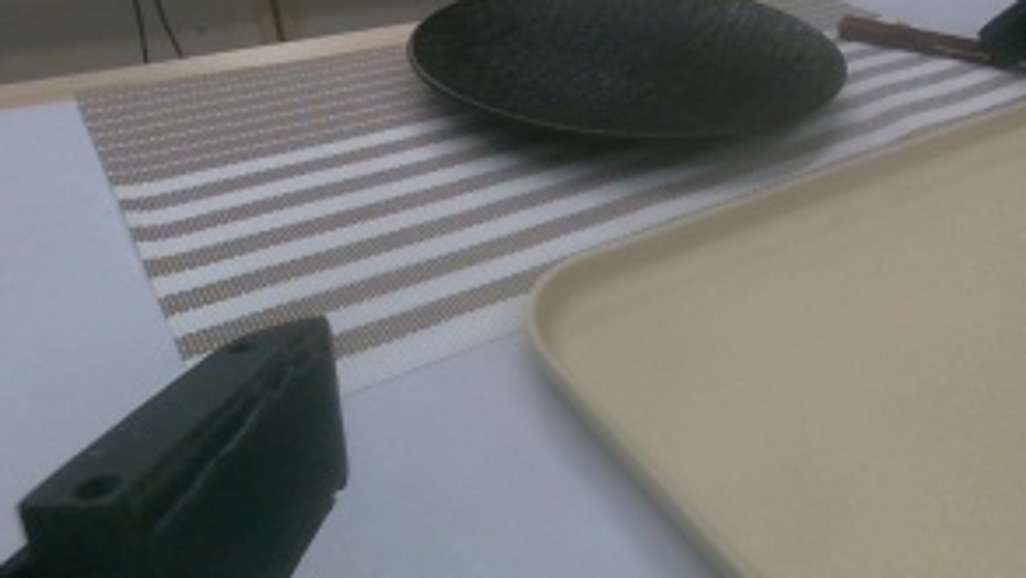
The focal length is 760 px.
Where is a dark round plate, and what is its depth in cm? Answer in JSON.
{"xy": [597, 57], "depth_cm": 39.4}
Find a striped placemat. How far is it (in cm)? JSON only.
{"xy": [330, 197], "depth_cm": 28.7}
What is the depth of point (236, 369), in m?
0.076
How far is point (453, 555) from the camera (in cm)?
17.1
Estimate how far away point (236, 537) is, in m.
0.070
